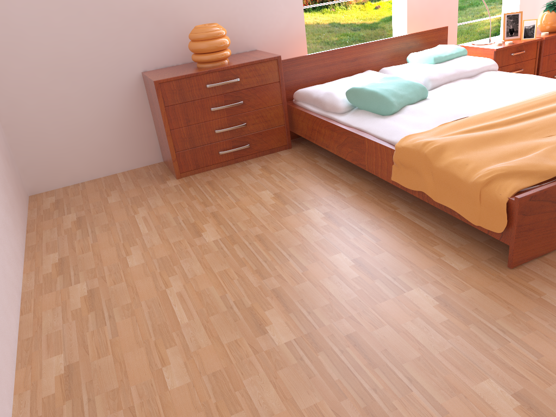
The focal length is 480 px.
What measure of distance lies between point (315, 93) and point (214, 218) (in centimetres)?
112

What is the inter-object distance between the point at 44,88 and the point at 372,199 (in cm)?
207

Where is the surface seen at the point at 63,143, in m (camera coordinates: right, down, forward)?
(-1.37, -0.42, 3.08)

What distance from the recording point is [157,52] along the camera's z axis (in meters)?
3.11

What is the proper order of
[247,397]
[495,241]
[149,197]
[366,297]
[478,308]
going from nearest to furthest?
[247,397]
[478,308]
[366,297]
[495,241]
[149,197]

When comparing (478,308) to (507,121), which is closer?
(478,308)

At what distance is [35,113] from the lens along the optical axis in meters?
2.95

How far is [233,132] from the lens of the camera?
3.09 metres

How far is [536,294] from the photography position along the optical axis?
5.44ft

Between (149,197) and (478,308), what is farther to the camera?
(149,197)

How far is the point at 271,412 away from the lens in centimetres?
135

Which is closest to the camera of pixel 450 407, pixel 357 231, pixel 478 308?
pixel 450 407

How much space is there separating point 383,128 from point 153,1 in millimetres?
1667

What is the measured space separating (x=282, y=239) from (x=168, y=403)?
957mm

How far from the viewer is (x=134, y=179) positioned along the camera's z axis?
3.14 m

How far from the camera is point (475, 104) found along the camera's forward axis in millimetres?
2643

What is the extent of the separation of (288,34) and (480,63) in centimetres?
132

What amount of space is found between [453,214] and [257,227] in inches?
35.5

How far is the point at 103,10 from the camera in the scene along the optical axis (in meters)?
2.90

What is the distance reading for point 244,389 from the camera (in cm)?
144

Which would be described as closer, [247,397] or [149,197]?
[247,397]

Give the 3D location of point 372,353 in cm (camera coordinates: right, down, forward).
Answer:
(29, 45, 151)

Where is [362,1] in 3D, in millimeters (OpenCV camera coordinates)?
(1010, -2457, 5726)
